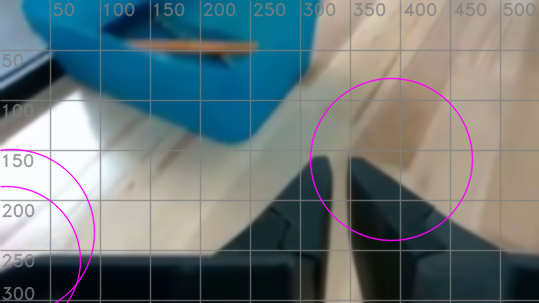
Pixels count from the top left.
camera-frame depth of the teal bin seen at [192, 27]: 369 millimeters
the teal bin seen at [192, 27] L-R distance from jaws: left 116 millimeters
